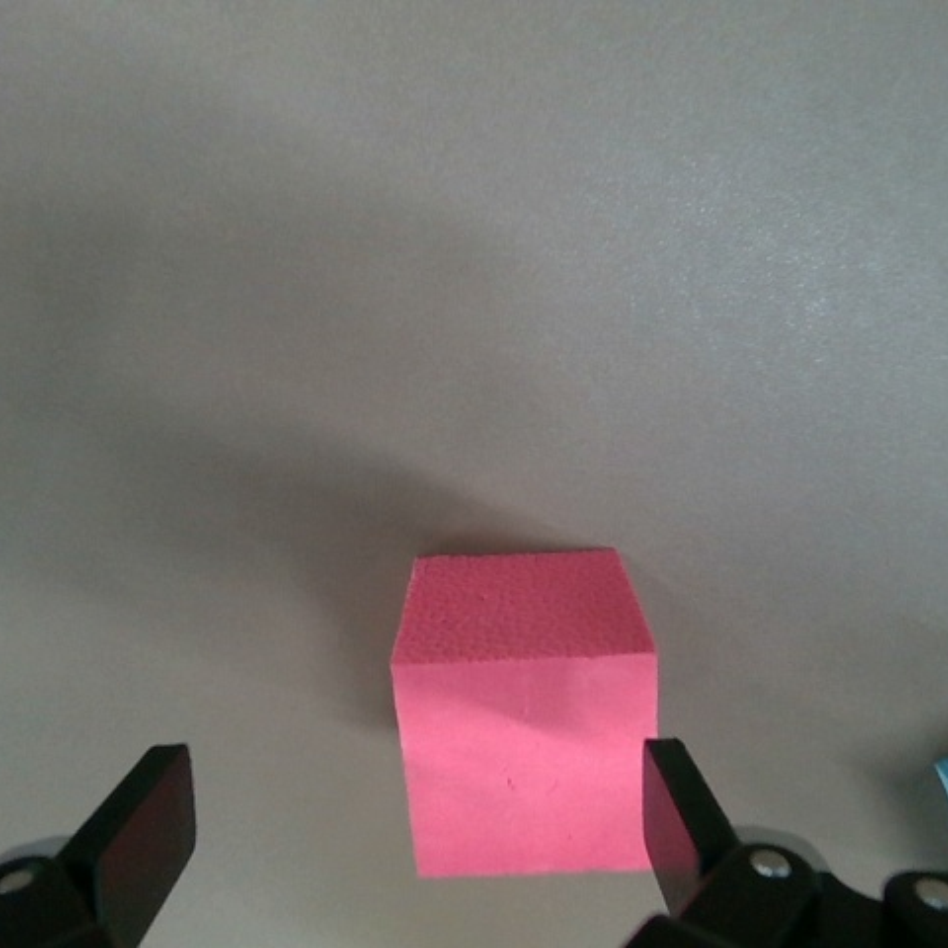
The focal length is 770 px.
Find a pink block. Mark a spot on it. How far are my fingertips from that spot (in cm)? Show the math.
Where the fingertips would meet: pixel (418, 755), depth ~ 16.4 cm
Pink block: pixel (524, 670), depth ~ 17.1 cm
Forward = object depth - fingertip depth = 17.1 - 16.4 = 0.7 cm
Right of the fingertips ~ 2.3 cm
Down from the fingertips ~ -1.6 cm
Straight-line distance = sqrt(forward**2 + right**2 + down**2) = sqrt(0.7**2 + 2.3**2 + (-1.6)**2) = 2.9 cm
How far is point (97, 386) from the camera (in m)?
0.210
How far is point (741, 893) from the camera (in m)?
0.098
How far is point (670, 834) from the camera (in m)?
0.129
